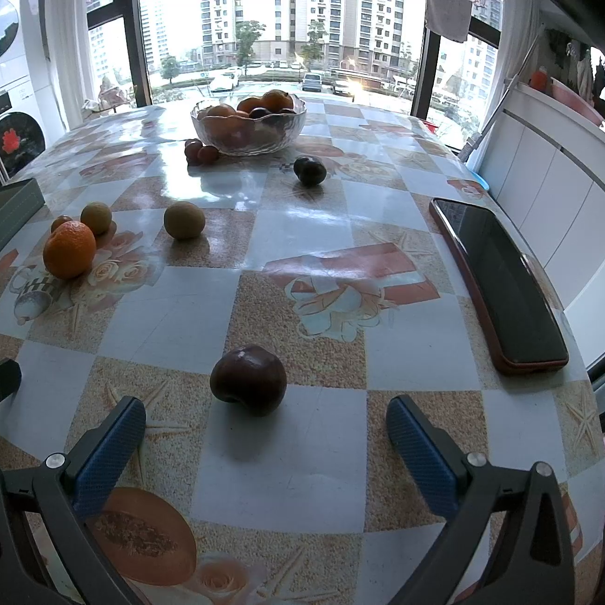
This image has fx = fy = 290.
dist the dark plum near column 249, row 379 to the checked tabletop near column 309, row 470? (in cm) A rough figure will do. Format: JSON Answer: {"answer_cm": 4}
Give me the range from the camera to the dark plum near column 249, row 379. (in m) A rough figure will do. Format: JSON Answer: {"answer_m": 0.10}
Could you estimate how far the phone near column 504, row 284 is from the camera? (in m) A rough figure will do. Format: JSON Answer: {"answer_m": 0.14}
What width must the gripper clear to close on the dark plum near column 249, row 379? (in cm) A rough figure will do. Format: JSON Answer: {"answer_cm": 3}
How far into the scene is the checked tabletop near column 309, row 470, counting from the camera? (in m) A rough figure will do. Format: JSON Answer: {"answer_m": 0.10}
